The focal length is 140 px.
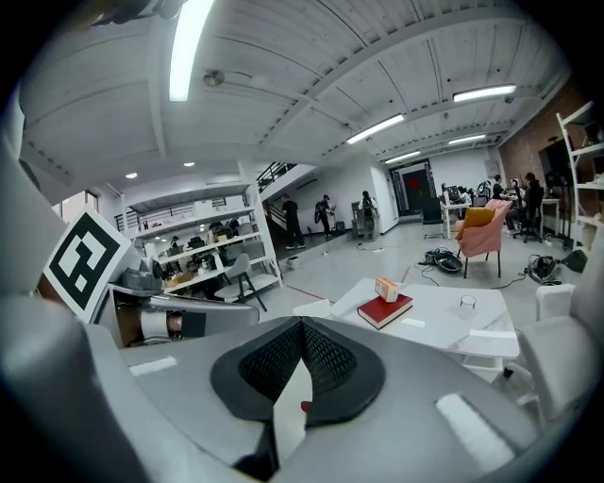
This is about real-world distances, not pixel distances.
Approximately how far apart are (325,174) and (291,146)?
2573mm

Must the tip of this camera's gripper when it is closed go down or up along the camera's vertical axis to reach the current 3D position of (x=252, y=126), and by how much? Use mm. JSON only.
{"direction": "up", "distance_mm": 2190}

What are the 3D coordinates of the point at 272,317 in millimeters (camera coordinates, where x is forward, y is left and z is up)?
(1603, 353, -862)

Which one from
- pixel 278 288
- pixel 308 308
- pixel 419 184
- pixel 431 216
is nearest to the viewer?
pixel 308 308

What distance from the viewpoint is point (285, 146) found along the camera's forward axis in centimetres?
303.8

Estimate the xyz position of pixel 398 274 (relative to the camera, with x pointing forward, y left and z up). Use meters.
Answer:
(1.802, -1.388, -0.402)

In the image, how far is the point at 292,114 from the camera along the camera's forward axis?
180.2cm

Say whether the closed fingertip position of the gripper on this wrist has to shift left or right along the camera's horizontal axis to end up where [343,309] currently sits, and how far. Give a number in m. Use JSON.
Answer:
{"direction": "right", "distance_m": 0.267}

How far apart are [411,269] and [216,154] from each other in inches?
152.60

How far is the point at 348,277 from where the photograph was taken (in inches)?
85.31

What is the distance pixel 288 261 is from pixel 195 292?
194.9 cm

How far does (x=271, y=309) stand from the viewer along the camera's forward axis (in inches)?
70.11

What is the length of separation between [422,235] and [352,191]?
270.4 centimetres

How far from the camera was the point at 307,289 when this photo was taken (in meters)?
2.15

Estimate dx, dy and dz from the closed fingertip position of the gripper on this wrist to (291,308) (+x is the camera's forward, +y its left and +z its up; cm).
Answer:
(160.9, 12.5, -74.1)

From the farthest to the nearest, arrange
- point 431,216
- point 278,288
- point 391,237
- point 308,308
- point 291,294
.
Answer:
point 391,237 → point 431,216 → point 278,288 → point 291,294 → point 308,308

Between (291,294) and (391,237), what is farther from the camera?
(391,237)

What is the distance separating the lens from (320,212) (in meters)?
5.25

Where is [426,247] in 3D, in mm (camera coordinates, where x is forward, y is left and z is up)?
(2362, -2517, -33)

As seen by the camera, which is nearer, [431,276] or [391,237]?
[431,276]

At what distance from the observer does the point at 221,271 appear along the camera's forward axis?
6.089 feet

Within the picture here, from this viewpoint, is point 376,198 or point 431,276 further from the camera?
point 376,198

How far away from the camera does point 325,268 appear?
2.85m

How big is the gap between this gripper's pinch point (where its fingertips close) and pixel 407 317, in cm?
79.3

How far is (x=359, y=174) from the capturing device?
4434mm

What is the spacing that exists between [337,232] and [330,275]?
321.6 centimetres

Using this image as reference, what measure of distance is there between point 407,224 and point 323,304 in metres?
5.68
